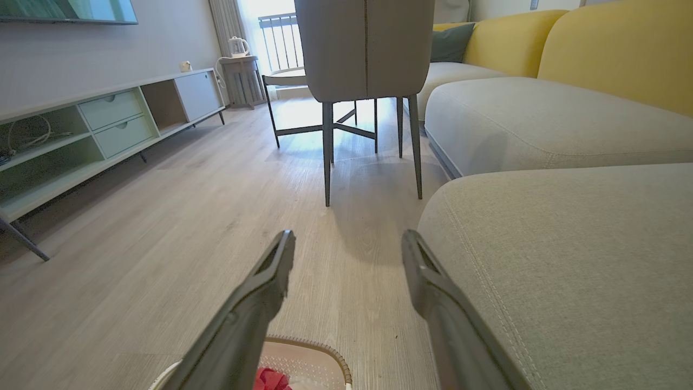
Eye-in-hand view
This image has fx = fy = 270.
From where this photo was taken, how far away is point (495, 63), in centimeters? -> 179.5cm
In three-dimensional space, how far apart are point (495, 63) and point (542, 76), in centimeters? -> 43.2cm
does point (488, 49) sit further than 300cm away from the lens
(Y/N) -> N
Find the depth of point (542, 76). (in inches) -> 56.7in
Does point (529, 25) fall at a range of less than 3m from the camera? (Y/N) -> Y
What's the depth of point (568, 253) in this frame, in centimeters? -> 26.9cm
